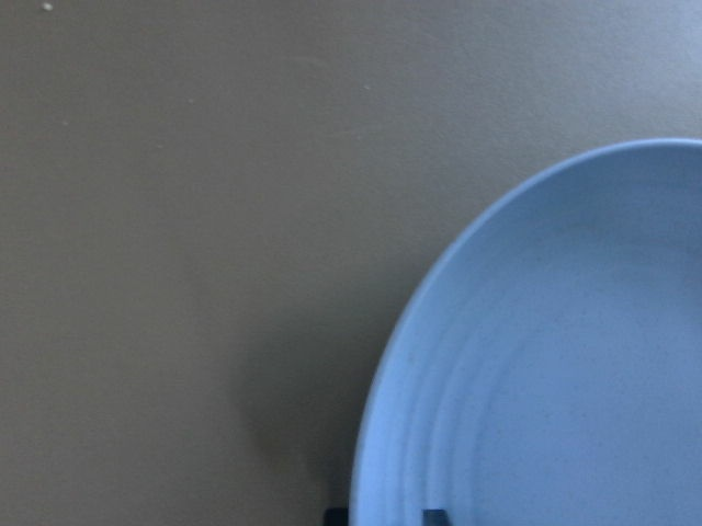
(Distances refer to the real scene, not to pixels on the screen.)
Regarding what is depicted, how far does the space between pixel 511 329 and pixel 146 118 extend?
0.133 m

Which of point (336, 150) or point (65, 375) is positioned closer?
point (65, 375)

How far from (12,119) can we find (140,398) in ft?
0.296

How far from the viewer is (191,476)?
0.148 meters

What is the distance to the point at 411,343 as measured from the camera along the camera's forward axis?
6.04 inches

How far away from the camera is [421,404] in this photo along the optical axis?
156 millimetres

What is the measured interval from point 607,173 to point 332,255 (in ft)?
0.298

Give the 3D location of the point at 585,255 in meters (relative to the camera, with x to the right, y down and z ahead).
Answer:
(0.079, -0.003, 0.173)

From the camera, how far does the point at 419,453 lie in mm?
154

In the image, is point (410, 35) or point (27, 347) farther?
point (410, 35)

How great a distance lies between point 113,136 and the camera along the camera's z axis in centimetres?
15.5

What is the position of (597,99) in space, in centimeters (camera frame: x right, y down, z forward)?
(9.1, -6.2, 18.8)

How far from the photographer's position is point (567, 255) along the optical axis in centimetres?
17.1

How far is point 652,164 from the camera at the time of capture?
0.531ft

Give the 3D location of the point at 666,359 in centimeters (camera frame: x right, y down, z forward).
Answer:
(10.9, 3.3, 17.6)

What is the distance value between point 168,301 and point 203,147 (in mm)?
49

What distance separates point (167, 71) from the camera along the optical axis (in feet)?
0.524

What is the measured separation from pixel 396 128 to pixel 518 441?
0.361 ft

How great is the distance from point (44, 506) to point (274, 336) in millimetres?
78

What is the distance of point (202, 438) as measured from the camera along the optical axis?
15.0 centimetres
